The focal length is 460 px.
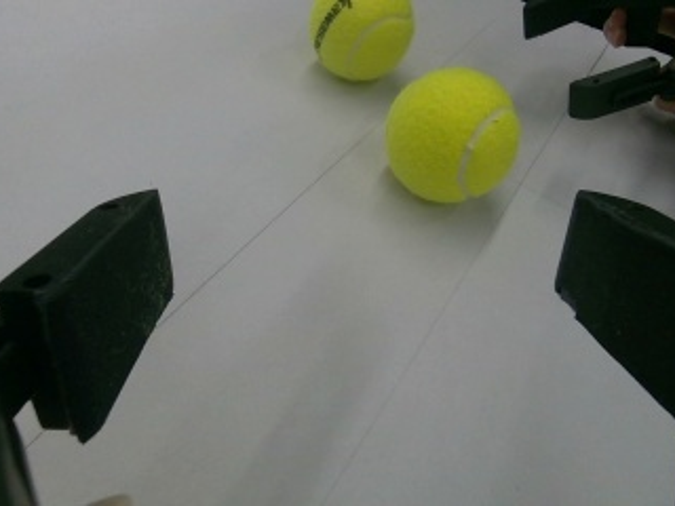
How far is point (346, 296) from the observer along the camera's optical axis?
0.677ft

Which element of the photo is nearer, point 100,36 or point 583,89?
point 583,89

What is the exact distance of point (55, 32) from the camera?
29.3cm

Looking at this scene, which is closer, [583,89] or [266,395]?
[266,395]

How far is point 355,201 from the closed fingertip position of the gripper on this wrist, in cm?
13.8

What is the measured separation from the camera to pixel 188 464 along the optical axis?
0.155 meters

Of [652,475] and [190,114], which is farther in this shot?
[190,114]

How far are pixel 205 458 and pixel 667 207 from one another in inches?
11.55

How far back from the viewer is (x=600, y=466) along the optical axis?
0.176 meters

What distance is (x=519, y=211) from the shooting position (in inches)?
10.15

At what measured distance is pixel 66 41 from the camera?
0.951ft

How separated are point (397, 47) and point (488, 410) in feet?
0.703

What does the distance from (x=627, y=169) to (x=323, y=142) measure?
20.0 cm

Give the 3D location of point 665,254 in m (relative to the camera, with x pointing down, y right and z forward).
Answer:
(0.000, 0.052, 0.073)

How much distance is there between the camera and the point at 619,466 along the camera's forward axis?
177mm

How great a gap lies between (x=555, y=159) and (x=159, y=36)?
0.275 m

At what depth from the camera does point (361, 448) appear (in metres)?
0.167

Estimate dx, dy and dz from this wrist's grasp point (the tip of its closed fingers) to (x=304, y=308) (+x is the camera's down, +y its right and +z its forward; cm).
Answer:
(2.9, -1.8, 9.1)

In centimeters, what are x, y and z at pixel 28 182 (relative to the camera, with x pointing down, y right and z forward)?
(-3.4, -14.8, 21.7)

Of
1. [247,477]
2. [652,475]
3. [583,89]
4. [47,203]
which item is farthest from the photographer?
[583,89]

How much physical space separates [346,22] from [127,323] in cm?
23.9

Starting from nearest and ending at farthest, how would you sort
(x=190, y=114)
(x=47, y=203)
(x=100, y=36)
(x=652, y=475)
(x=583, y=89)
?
(x=652, y=475), (x=47, y=203), (x=583, y=89), (x=190, y=114), (x=100, y=36)

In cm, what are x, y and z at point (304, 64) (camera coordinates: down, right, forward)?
(-13.1, -2.3, 31.6)

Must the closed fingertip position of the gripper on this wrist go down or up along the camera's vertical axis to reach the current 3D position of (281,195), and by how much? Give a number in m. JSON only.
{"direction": "up", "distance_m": 0.025}

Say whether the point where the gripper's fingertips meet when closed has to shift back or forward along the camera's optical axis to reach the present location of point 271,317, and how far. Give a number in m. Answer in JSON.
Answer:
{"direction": "forward", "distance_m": 0.086}

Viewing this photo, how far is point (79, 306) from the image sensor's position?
6.7 centimetres

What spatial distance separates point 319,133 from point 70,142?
0.440 feet
